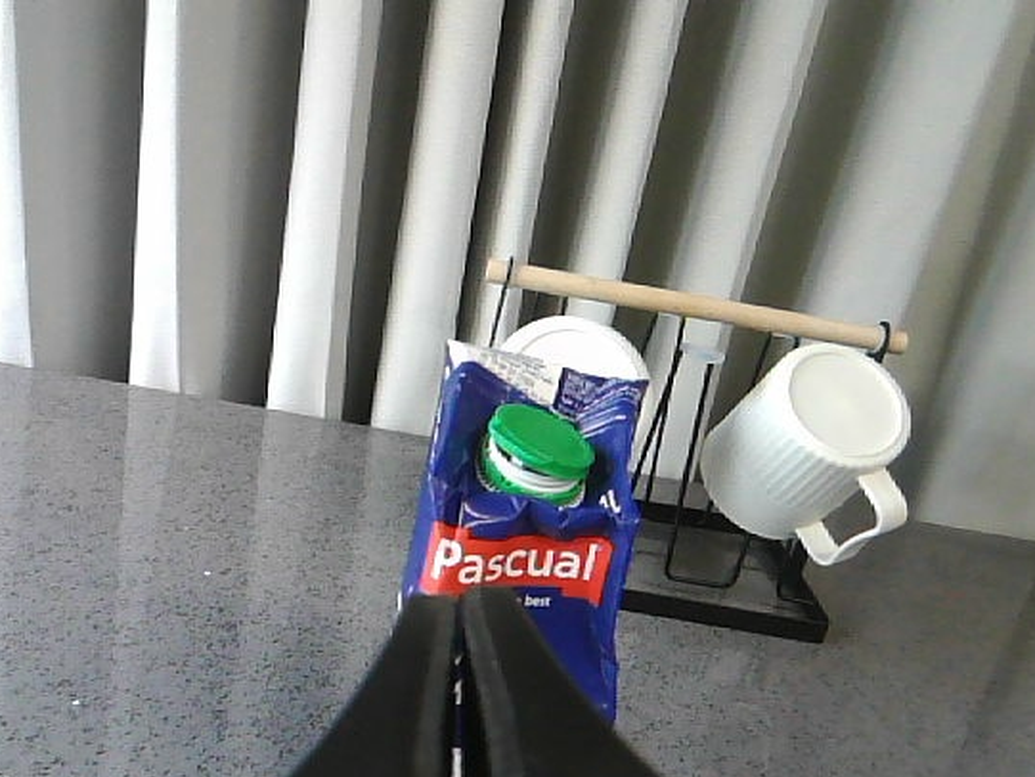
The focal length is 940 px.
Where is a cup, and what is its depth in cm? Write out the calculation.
Location: (817, 429)
Edge pixels: (752, 533), (897, 383)
Apparent size = √((897 − 752)² + (533 − 383)²) = 209 px
True size ≈ 11.4 cm
Distance from the camera = focal length × true size / apparent size = 940 × 11.4 / 209 = 51.3 cm
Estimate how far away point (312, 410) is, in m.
0.725
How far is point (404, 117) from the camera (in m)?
0.672
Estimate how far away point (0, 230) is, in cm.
66.9
